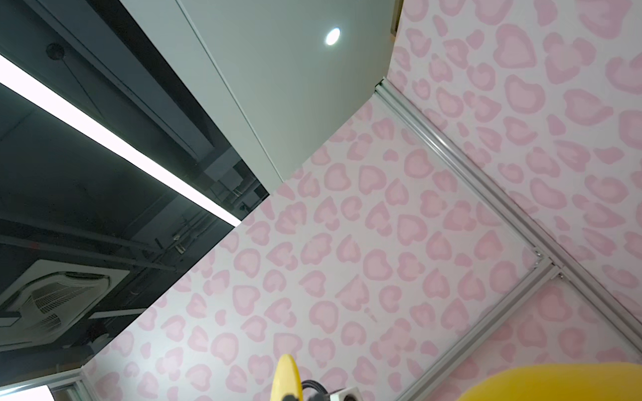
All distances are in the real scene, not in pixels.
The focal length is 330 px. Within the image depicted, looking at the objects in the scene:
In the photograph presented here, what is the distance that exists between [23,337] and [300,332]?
287.4 centimetres

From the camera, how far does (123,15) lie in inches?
73.88

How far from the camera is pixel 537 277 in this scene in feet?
2.439

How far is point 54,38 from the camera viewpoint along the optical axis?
1913 mm

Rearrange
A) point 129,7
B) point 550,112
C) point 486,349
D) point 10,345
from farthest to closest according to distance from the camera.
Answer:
point 10,345, point 129,7, point 486,349, point 550,112

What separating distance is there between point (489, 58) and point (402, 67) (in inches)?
8.98

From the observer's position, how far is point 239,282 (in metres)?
0.817

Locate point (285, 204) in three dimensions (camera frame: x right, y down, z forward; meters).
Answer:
(-0.094, 0.014, 0.858)

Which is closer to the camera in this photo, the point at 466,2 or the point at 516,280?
the point at 466,2

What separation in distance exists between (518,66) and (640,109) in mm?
168

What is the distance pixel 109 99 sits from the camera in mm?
2362

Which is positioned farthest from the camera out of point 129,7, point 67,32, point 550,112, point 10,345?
point 10,345

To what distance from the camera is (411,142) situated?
2.837 feet

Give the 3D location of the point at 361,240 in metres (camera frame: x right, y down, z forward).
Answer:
(0.098, 0.095, 0.820)

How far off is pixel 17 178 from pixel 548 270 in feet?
10.540

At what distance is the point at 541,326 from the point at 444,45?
0.587 metres

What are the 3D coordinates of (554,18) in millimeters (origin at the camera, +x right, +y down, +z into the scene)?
(308, -223, 481)

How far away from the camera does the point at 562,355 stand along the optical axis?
72.3 centimetres

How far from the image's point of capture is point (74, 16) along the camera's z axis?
1.694 m

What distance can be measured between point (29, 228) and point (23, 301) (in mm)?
485

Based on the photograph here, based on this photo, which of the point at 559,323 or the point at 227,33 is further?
the point at 227,33

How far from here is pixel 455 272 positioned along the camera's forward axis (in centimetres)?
78.3

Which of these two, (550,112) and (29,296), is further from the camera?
(29,296)
